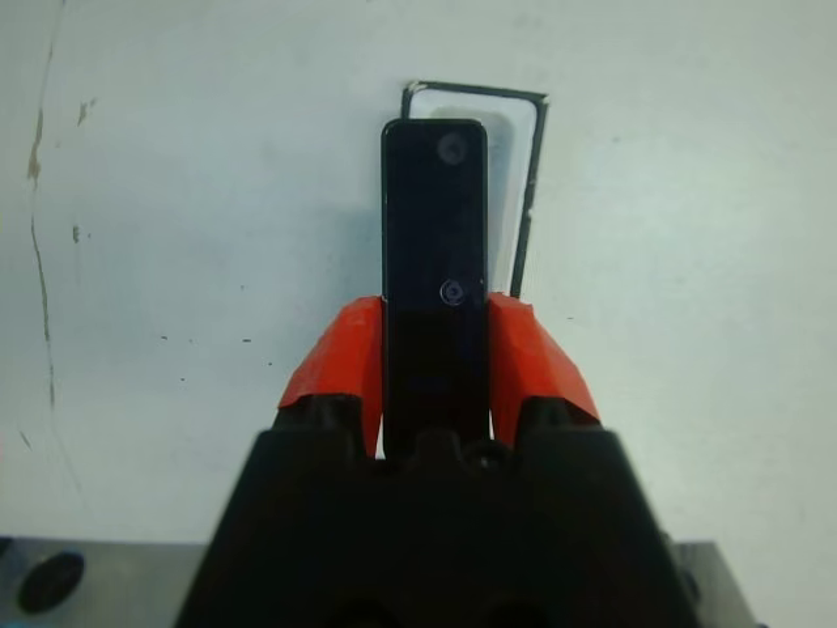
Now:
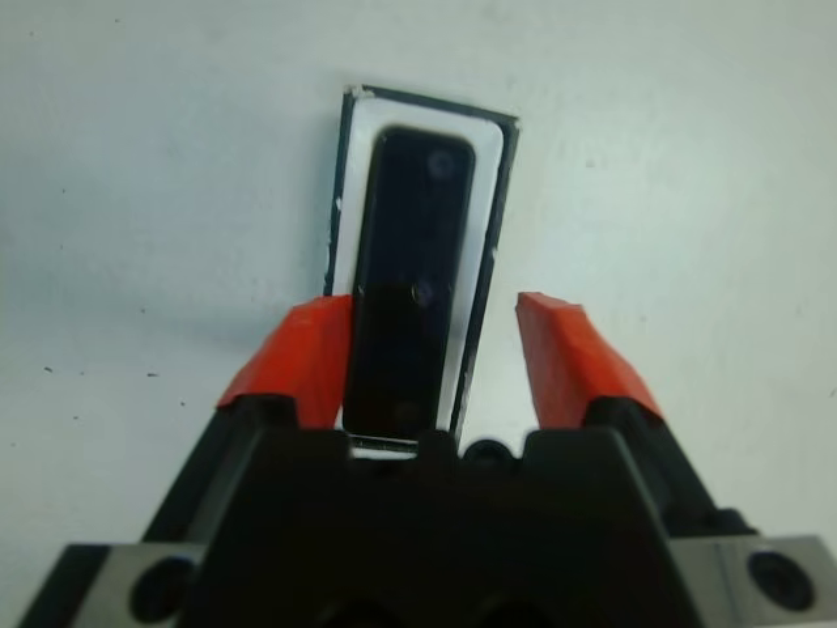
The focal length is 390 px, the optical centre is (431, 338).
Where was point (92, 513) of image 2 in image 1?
[188, 462]
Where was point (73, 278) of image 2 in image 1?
[187, 256]
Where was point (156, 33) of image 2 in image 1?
[256, 60]
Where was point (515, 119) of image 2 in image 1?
[544, 96]
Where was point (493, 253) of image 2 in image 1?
[530, 211]
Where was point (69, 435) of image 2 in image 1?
[175, 390]
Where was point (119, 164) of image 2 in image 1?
[226, 163]
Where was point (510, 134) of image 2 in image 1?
[540, 108]
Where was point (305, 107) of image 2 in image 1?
[370, 109]
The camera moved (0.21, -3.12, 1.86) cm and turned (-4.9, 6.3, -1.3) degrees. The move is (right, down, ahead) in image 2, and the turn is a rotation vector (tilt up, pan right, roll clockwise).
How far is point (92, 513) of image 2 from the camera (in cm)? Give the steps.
In image 1: (188, 462)
Lens distortion: small
Corrected for the turn = (188, 462) rotated by (4.9, -6.3, 1.3) degrees = (128, 428)
Disparity in y = 428 - 513 = -85 px
Pixels from centre = 428 - 338 = 90 px
Depth = (focal length × move down - pixels from centre × move ahead) / disparity = (390 × (-3.12) - 90 × 1.86) / (-85) = (-1216.8 - 167.4) / (-85) = -1384.2 / (-85) = 16.3 cm
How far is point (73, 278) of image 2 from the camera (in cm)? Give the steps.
In image 1: (187, 256)
Lens distortion: small
Corrected for the turn = (187, 256) rotated by (4.9, -6.3, 1.3) degrees = (118, 205)
Disparity in y = 205 - 278 = -73 px
Pixels from centre = 205 - 338 = -133 px
Depth = (focal length × move down - pixels from centre × move ahead) / disparity = (390 × (-3.12) - (-133) × 1.86) / (-73) = (-1216.8 - (-247.38)) / (-73) = -969.42 / (-73) = 13.3 cm
